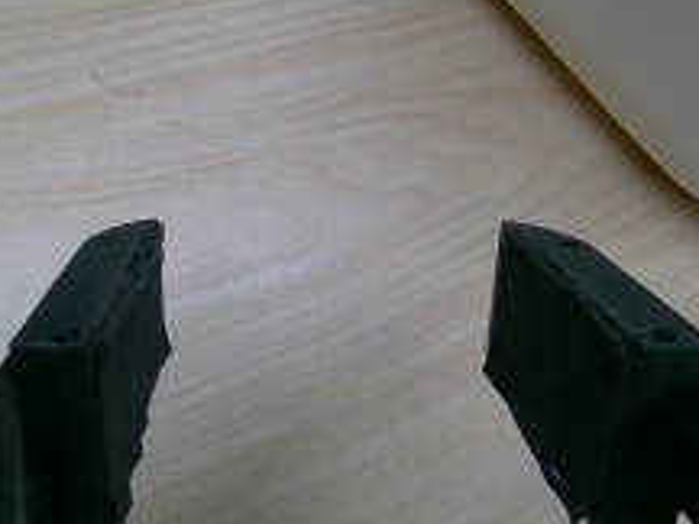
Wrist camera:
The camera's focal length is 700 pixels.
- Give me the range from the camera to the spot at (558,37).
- approx. 7.5 in
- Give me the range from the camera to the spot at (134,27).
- approx. 7.1 in
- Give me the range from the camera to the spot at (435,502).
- approx. 5.4 in
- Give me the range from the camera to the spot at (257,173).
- approx. 6.5 in
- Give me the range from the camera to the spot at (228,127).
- approx. 6.7 in
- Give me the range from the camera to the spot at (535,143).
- approx. 7.4 in
